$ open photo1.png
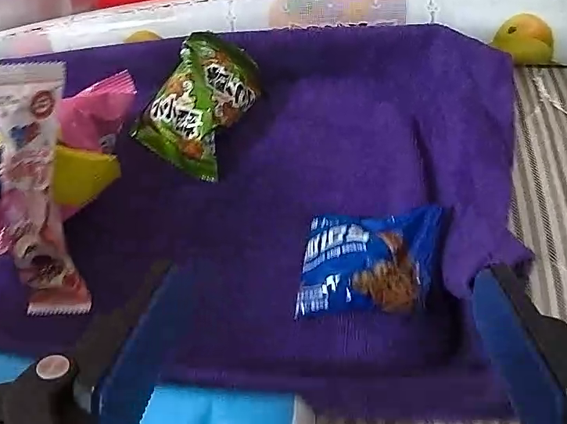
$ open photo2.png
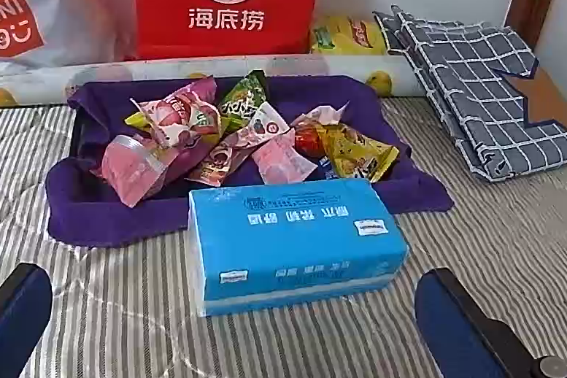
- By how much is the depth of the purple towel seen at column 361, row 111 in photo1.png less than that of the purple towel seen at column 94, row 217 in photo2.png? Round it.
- 7 centimeters
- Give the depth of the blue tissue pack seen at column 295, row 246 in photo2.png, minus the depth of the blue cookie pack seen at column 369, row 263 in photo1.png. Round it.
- 11 centimeters
